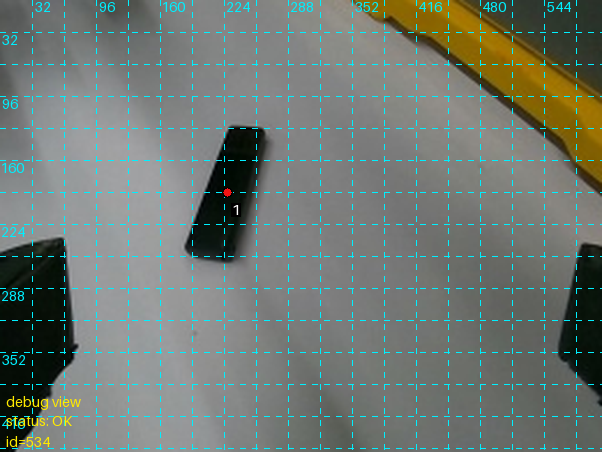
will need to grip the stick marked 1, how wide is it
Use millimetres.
Roughly 18 mm
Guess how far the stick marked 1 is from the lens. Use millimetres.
Roughly 196 mm
